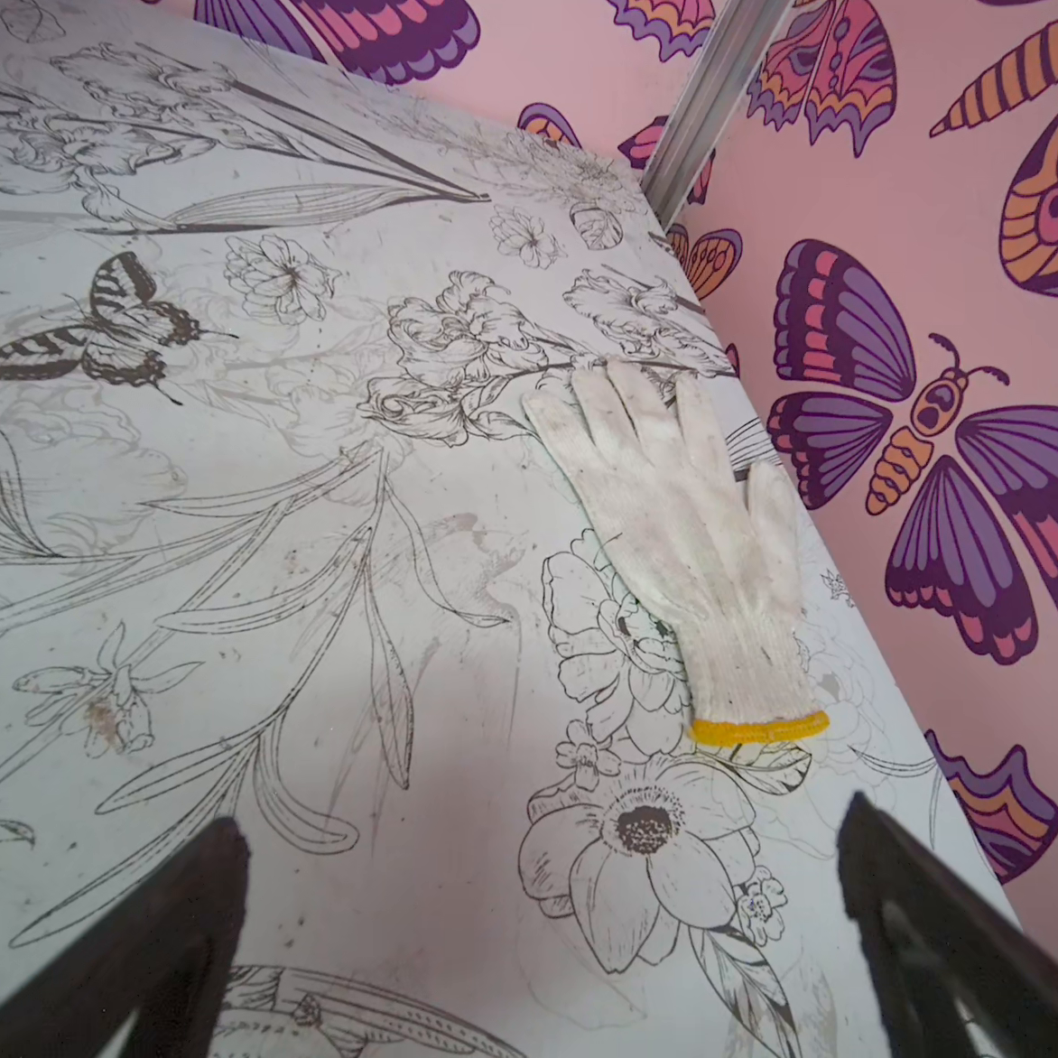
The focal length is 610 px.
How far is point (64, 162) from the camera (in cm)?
29.7
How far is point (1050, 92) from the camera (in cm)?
30.3
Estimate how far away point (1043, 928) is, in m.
0.290
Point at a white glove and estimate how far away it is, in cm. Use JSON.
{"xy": [680, 538], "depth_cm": 30.6}
